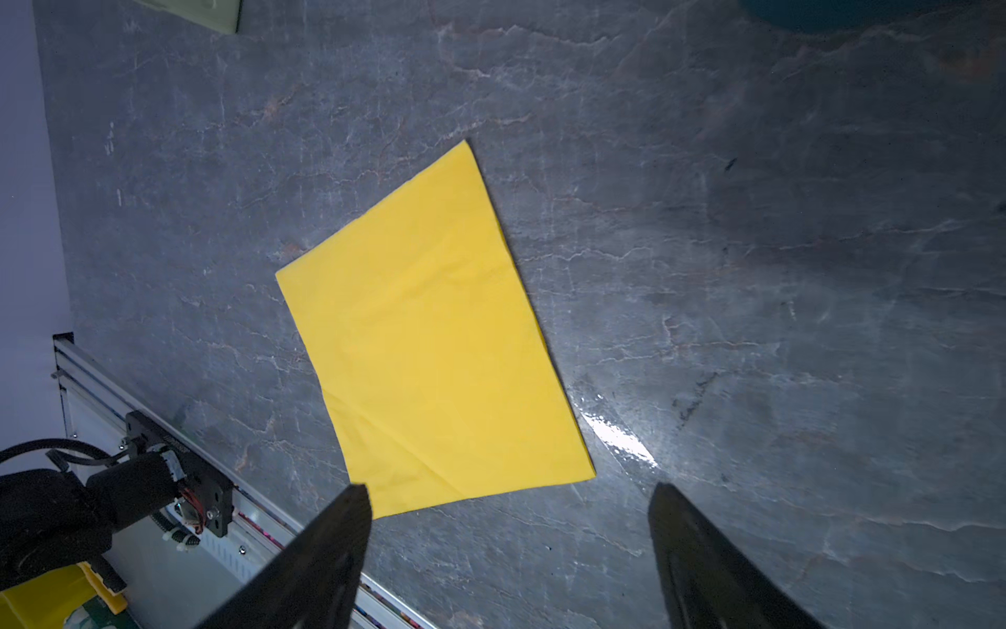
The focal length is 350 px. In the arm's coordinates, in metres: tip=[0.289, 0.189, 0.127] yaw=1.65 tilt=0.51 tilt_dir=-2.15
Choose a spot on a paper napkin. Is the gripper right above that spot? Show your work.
Paper napkin: pixel (430, 337)
Spot straight below the gripper: (588, 363)
Gap right in the picture ≈ -0.107 m
Gap up in the picture ≈ 0.004 m
Picture right, in the arm's axes = (cos(yaw), sin(yaw)) = (cos(1.65), sin(1.65)) = (-0.079, 0.997)
Picture up, in the arm's axes = (-sin(yaw), cos(yaw)) = (-0.997, -0.079)
Move = gap right × picture right + gap up × picture up = -0.107 × (-0.079, 0.997) + 0.004 × (-0.997, -0.079) = (0.004, -0.107) m
Target = tip + move = (0.289, 0.189) + (0.004, -0.107) = (0.293, 0.082) m
Distance to move = √(0.004² + (-0.107)²) = 0.107 m
Lined up (within 0.02 m)? 0.107 ≥ 0.02, so no
